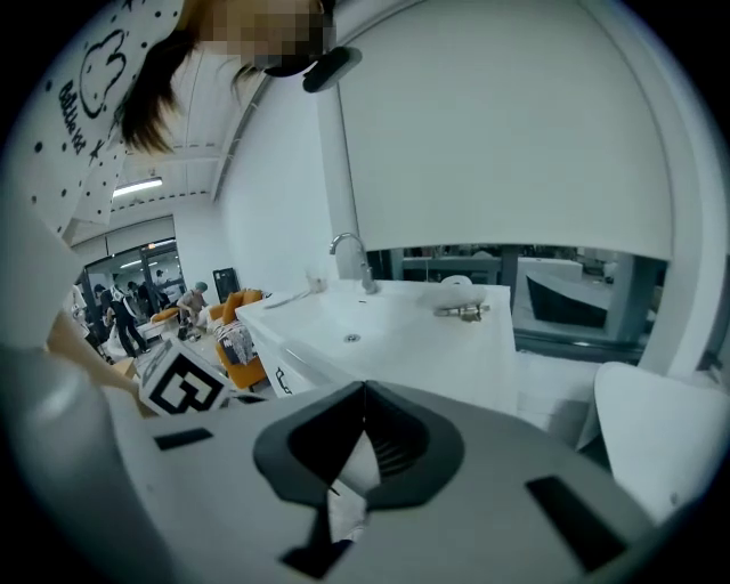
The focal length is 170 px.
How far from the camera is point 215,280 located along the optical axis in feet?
8.238

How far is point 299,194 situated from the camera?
92.7 cm

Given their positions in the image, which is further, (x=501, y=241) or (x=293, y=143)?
(x=293, y=143)

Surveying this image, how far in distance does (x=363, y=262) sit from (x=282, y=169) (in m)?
0.987

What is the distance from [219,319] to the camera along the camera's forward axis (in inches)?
69.22

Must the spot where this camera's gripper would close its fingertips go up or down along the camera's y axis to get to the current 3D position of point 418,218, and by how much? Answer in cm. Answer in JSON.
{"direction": "up", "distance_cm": 38.2}

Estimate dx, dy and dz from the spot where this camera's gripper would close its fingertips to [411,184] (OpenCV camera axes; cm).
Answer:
(20.3, -53.4, 56.5)

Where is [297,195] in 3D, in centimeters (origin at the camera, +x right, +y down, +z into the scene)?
(-42.9, -60.7, 94.2)

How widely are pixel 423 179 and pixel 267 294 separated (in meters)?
1.733

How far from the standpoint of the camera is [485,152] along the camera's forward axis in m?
0.451

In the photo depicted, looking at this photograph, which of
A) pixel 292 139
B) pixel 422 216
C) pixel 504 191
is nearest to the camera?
pixel 504 191

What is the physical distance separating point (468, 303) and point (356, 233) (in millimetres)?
740

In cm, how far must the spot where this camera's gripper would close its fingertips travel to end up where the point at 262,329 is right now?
52.4

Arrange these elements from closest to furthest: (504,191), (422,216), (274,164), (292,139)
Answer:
(504,191) < (422,216) < (292,139) < (274,164)

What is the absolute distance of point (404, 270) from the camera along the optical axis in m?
1.400

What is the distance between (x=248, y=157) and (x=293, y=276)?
1.470m

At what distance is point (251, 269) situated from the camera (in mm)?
1933

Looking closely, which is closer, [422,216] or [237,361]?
[422,216]

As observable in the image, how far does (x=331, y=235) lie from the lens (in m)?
0.852

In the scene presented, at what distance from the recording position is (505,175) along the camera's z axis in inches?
17.29

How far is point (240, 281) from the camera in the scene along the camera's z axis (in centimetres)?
258.5

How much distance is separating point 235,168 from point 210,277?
2481 millimetres

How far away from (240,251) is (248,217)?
29.27 inches

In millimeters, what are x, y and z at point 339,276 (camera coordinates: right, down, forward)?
(-145, -91, 911)

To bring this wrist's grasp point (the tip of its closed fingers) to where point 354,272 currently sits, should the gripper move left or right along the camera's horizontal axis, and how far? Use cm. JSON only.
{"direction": "left", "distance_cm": 6.4}

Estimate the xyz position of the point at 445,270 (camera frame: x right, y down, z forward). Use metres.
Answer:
(0.576, -0.167, 1.191)
